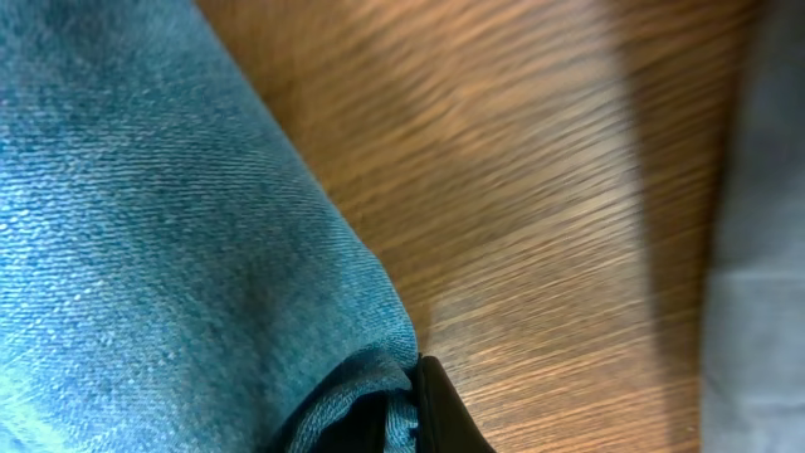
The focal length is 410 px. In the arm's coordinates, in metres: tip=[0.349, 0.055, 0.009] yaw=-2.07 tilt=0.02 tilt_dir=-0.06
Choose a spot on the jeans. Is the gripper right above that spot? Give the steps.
Jeans: at (205, 322)
Spot straight below the gripper: (398, 342)
Offset right in the picture ~ -0.044 m
Offset up in the picture ~ 0.012 m
Picture right, in the arm's axes = (cos(yaw), sin(yaw)) = (cos(-2.07), sin(-2.07)) = (-0.479, -0.878)
Picture up, in the arm's axes = (-sin(yaw), cos(yaw)) = (0.878, -0.479)
Move = offset right * picture right + offset up * picture up = -0.044 * (-0.479, -0.878) + 0.012 * (0.878, -0.479) = (0.032, 0.033) m
Target = tip + move = (0.349, 0.055) + (0.032, 0.033) = (0.381, 0.088) m
Length of the move = sqrt(0.032**2 + 0.033**2) = 0.046 m
Lined up (within 0.02 m)? 0.046 >= 0.02, so no
